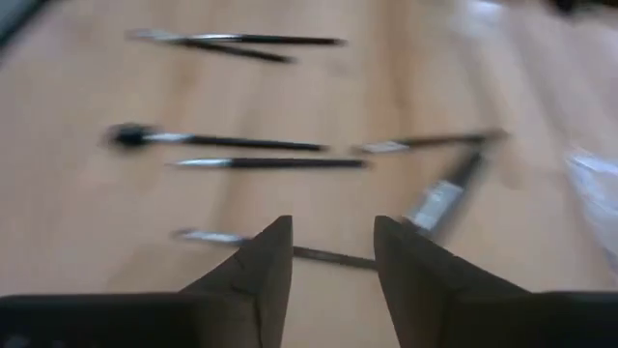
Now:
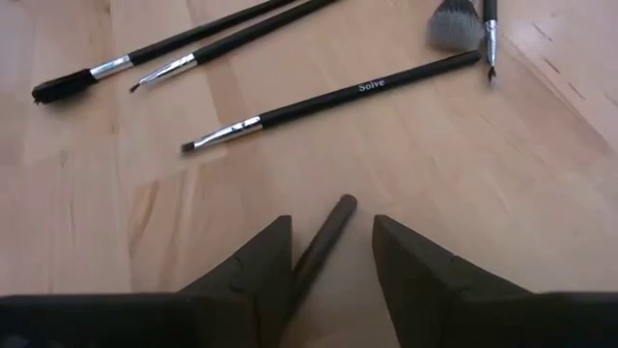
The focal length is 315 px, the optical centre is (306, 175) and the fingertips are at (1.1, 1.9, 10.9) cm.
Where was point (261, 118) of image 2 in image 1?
[240, 240]
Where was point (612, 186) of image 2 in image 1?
out of view
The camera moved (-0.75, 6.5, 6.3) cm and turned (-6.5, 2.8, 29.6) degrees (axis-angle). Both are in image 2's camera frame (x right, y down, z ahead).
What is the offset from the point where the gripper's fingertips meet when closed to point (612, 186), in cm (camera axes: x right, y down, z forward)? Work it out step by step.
Match in image 1: out of view, so can't triangulate
Depth ≈ 10.5 cm
Right of the camera = (x - centre x) × depth / focal length = (612 - 306) × 10.5 / 315 = 10.2 cm
Down from the camera = (y - centre y) × depth / focal length = (186 - 175) × 10.5 / 315 = 0.4 cm
From the fingertips = (right, down, depth) - fingertips = (10.2, 0.4, 10.5) - (1.1, 1.9, 10.9) = (9.1, -1.5, -0.4) cm
Between the fingers? no
